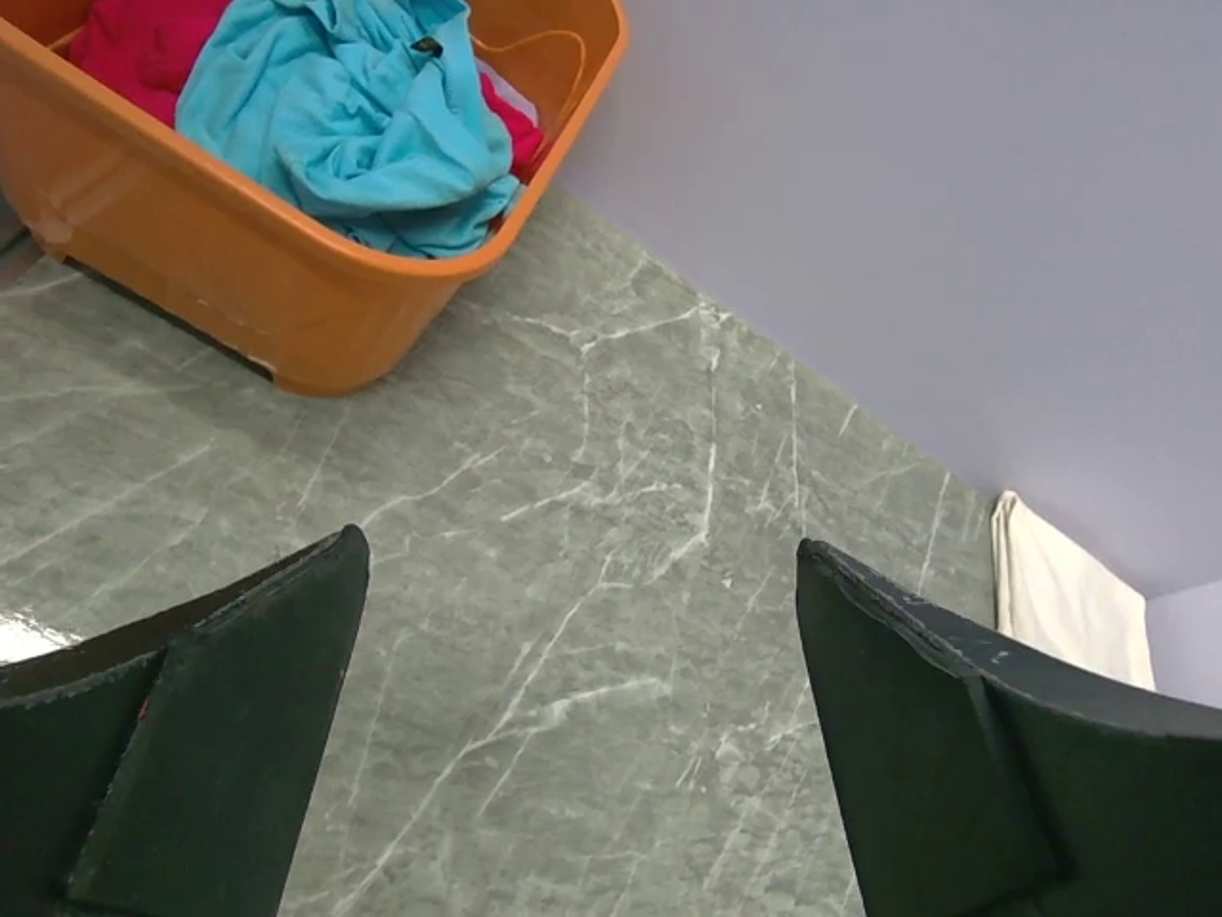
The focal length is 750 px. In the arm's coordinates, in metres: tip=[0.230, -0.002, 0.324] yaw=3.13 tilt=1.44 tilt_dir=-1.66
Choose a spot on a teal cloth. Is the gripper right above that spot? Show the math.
Teal cloth: at (371, 128)
Where the gripper would land: (264, 761)
Gap right in the image ≈ -0.044 m (measured parallel to the ground, though from here the point appears right of the landing spot)
Gap up in the image ≈ 0.319 m
Image right, in the arm's axes = (cos(yaw), sin(yaw)) = (cos(3.13), sin(3.13)) = (-1.000, 0.012)
Image up, in the arm's axes = (-sin(yaw), cos(yaw)) = (-0.012, -1.000)
Move = gap right × image right + gap up × image up = -0.044 × (-1.000, 0.012) + 0.319 × (-0.012, -1.000) = (0.040, -0.320) m
New position = tip + move = (0.230, -0.002) + (0.040, -0.320) = (0.270, -0.322) m
Distance to move = √(0.040² + (-0.320)²) = 0.322 m
Lined up (within 0.02 m)? 0.322 ≥ 0.02, so no
